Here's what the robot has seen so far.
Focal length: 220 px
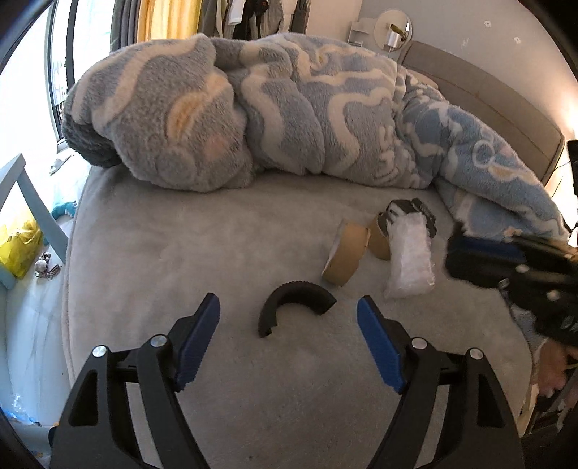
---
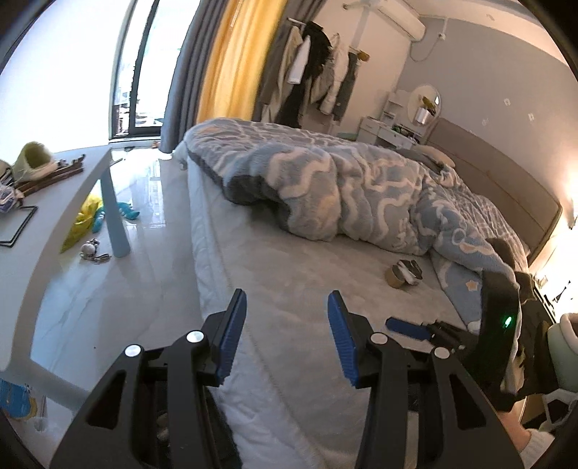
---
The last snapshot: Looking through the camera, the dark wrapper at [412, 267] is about 0.402 m away.
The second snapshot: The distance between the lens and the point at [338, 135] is 2.246 m.
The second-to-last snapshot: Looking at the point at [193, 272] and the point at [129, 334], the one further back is the point at [193, 272].
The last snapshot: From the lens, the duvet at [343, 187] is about 0.405 m away.
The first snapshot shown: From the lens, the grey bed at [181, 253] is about 0.151 m away.
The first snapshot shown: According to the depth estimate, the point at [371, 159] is 0.235 m from the camera.
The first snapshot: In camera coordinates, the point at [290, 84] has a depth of 0.188 m.
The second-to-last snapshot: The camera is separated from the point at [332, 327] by 0.135 m.
